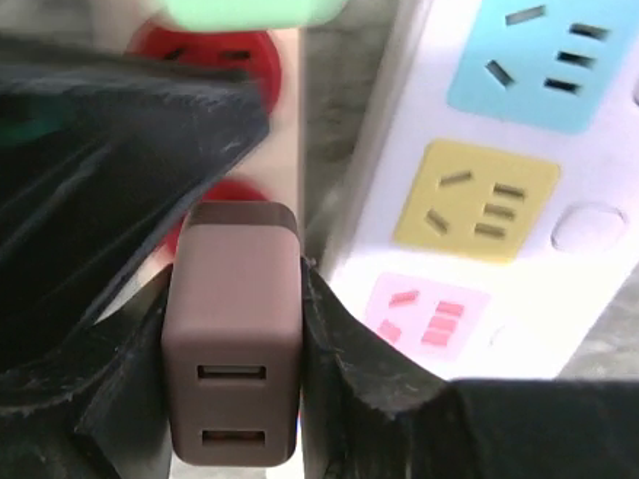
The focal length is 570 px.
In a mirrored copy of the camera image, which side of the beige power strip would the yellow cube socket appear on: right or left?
Left
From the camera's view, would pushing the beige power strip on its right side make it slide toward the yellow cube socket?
No
